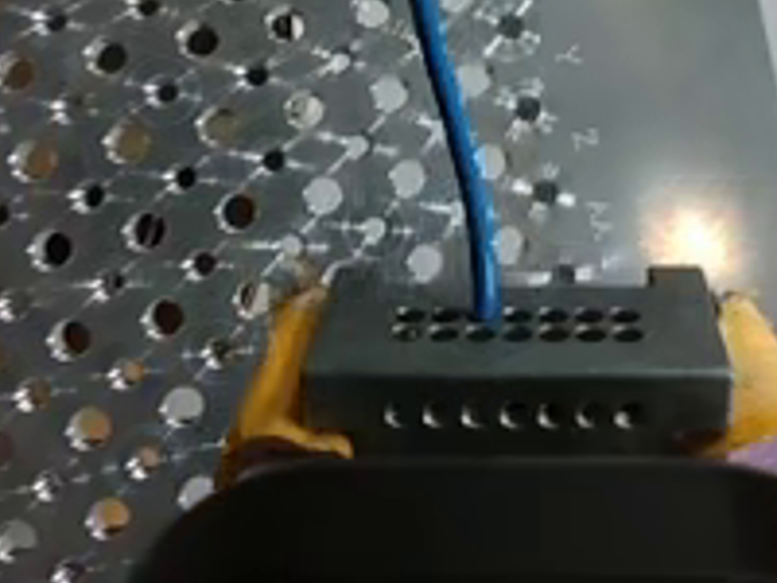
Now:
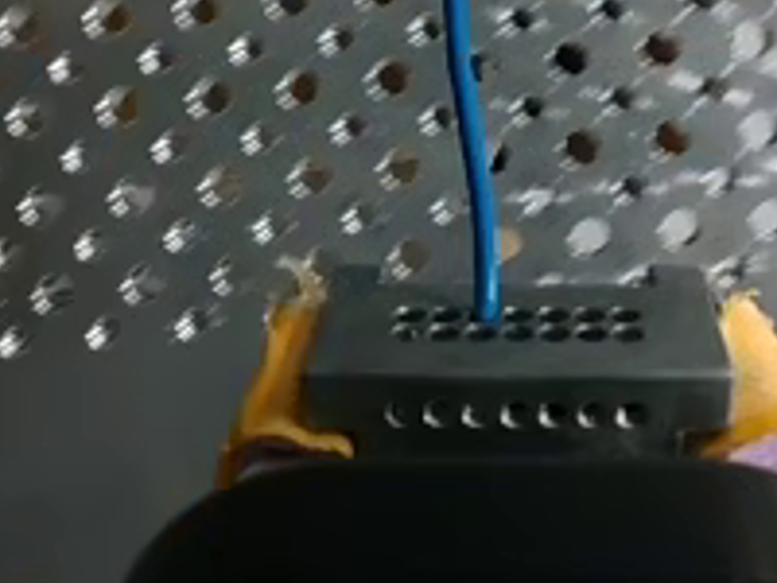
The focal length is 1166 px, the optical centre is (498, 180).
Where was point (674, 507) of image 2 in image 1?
on the gripper
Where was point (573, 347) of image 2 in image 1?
on the gripper
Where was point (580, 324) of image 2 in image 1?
on the gripper
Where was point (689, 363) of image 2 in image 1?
on the gripper
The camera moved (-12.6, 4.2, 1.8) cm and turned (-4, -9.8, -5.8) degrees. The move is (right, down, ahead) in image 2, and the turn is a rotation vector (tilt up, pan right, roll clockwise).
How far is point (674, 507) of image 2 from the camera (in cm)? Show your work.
In image 1: it moves with the camera, so can't triangulate
Estimated depth ~ 8.0 cm
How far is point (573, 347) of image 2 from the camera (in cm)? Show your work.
In image 1: it moves with the camera, so can't triangulate
Estimated depth ~ 11.2 cm
